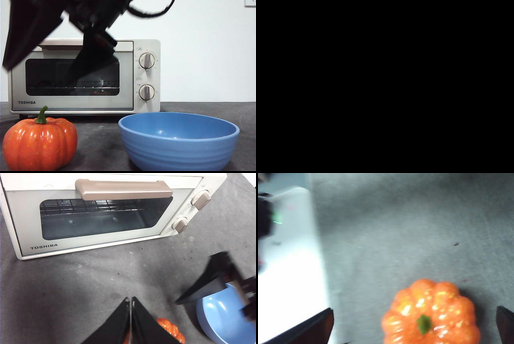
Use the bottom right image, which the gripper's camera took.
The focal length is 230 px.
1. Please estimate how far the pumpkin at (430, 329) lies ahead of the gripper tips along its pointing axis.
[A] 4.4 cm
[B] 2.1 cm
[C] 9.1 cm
A
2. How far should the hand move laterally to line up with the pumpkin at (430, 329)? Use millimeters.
Right: 11 mm
